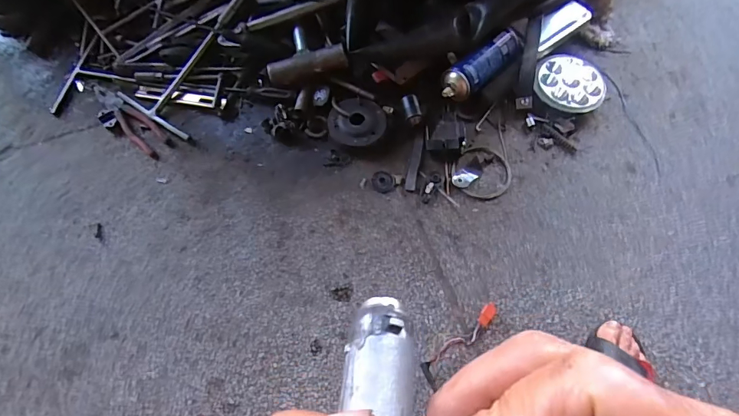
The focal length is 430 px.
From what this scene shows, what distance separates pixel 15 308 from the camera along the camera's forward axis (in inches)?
25.22

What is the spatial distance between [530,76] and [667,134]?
0.906 feet

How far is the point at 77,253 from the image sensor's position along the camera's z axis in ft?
2.232

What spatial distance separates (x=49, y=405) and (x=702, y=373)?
916 millimetres

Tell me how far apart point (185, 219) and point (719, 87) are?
1027 millimetres

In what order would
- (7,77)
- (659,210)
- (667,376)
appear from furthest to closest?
(7,77) > (659,210) > (667,376)

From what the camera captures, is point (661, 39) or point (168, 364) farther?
point (661, 39)

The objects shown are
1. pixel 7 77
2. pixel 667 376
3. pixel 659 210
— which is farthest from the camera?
pixel 7 77

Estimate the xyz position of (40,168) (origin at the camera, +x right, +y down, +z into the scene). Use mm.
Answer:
(-571, -69, 741)

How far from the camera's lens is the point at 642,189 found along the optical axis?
738mm

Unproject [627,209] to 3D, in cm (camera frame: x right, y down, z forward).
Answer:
(43.5, 0.3, 72.0)

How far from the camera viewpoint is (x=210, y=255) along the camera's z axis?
0.680 m

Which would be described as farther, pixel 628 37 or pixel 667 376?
pixel 628 37

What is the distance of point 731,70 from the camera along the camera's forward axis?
0.851m

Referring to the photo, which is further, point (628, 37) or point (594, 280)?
point (628, 37)

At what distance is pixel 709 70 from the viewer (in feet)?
2.787

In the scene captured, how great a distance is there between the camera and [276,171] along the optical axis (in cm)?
74.3

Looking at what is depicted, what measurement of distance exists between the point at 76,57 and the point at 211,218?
470 millimetres

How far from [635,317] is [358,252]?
0.430 metres

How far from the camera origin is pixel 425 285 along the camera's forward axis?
65.9cm

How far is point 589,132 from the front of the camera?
0.785 metres

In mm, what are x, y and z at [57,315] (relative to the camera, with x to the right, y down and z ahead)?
(-466, 161, 637)

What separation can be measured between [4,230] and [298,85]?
54.3 centimetres
